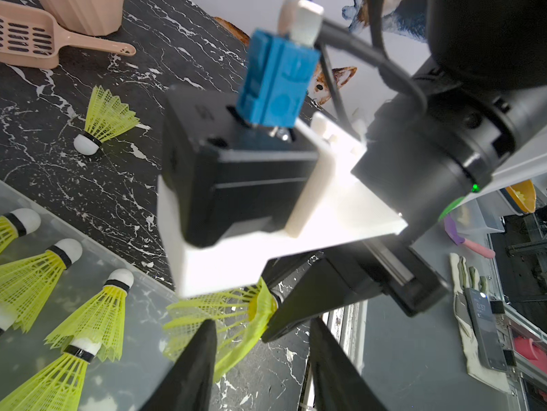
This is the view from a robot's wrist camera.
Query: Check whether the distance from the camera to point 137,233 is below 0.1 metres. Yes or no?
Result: no
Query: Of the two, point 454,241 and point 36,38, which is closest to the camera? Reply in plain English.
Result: Point 454,241 and point 36,38 differ in depth, and the closer of them is point 36,38.
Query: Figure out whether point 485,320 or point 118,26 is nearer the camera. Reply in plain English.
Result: Of point 118,26 and point 485,320, nearest the camera position is point 118,26.
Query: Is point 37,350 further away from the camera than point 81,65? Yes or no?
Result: no
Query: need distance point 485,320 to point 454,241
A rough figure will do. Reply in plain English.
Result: Point 485,320 and point 454,241 are 0.18 metres apart.
